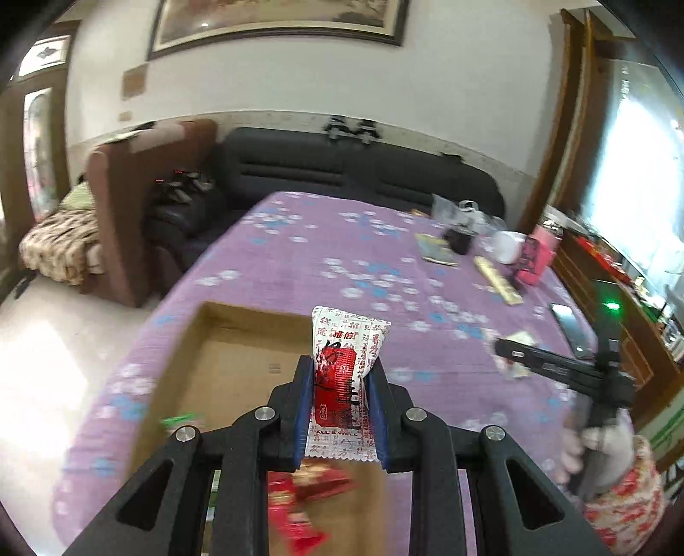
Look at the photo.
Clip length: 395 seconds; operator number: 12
Find the distance between the point at (x=376, y=83) and the camera. Use metres. Just the number.
1.215
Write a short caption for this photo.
A black gripper holds a red and white packet over a table in a living room.
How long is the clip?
395 seconds
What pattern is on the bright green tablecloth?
It's purple, with a flower pattern.
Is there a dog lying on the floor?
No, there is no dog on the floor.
